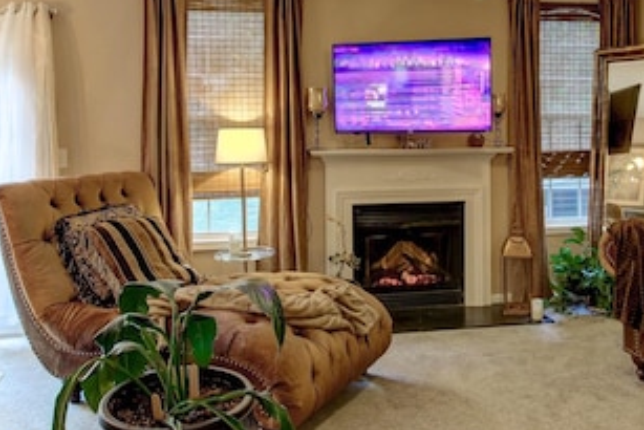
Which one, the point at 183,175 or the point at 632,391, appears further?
the point at 183,175

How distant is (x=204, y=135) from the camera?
14.6ft

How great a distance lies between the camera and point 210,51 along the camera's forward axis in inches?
173

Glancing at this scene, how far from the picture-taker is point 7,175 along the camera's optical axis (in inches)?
164

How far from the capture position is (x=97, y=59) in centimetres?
432

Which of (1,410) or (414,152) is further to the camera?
(414,152)

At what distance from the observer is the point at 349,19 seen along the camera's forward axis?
447cm

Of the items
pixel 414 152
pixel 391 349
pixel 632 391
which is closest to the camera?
pixel 632 391

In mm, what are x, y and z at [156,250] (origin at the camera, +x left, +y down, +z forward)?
(801, 164, 3208)

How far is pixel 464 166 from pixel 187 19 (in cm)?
222

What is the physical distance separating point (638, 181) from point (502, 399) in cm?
226

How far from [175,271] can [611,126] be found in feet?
10.9

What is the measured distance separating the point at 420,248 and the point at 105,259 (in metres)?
2.47

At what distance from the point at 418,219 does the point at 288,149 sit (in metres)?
1.08

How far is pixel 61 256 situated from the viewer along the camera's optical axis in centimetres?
305

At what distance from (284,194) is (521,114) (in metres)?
1.85

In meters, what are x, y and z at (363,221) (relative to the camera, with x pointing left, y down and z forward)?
(-0.32, 0.04, 4.59)

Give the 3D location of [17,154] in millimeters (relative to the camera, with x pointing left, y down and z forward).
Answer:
(1898, -399, 4150)

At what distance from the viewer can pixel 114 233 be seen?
3.07 metres

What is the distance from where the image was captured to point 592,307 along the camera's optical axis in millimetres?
4488

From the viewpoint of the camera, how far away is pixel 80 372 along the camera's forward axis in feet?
5.33

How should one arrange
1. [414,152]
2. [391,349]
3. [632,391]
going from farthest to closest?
[414,152]
[391,349]
[632,391]
